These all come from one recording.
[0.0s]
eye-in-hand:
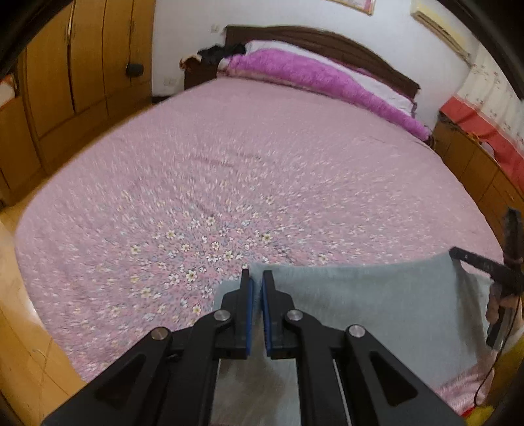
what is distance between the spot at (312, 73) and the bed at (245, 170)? 127.2 cm
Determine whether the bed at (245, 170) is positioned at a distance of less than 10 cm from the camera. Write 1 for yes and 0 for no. 0
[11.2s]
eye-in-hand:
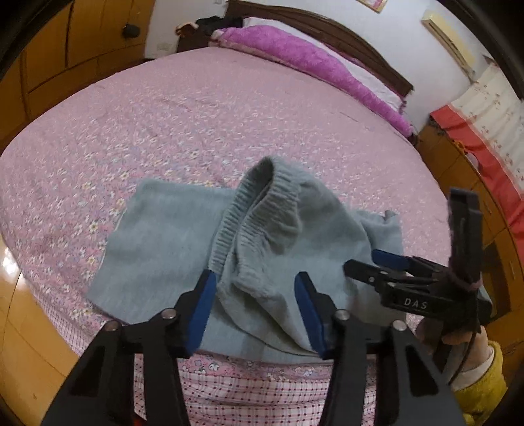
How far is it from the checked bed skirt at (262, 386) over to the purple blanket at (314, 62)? 159.6 cm
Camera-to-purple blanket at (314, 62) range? 102.5 cm
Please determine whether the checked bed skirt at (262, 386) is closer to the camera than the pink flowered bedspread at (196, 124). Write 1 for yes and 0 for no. 1
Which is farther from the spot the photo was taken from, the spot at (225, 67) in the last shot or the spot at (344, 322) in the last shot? the spot at (225, 67) in the last shot
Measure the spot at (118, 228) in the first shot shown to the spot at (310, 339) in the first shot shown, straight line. 22.6 cm
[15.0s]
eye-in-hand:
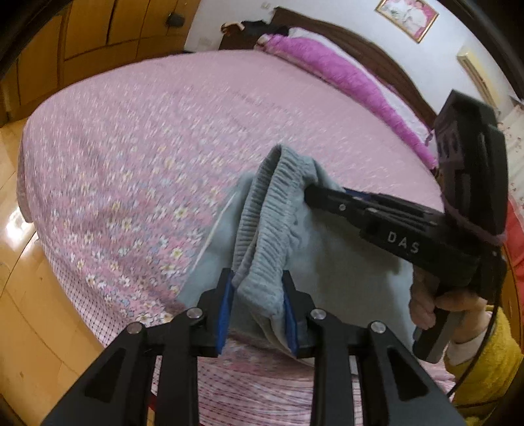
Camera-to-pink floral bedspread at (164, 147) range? 18.6 cm
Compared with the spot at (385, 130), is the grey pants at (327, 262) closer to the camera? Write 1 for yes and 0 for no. 1
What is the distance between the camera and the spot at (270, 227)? 13.0 cm
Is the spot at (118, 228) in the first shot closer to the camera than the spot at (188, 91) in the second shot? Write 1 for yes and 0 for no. 1
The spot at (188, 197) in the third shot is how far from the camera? 17.0 cm
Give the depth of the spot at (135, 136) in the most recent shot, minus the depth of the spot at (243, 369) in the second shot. 4.1 cm
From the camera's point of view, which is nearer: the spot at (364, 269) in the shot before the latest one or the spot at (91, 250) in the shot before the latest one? the spot at (91, 250) in the shot before the latest one
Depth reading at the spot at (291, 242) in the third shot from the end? 21.7 cm
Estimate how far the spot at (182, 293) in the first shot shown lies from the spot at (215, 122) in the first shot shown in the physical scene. 43.0 cm
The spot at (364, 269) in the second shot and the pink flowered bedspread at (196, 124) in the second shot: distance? 31.1 cm
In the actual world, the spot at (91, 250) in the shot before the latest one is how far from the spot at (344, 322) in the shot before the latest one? 21.2 cm
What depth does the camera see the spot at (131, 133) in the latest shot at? 18.2 cm
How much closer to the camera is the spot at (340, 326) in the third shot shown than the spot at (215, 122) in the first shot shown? 39.0 cm
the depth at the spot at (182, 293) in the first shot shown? 16.5 cm
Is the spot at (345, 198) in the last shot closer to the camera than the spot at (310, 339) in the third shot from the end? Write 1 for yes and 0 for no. 0
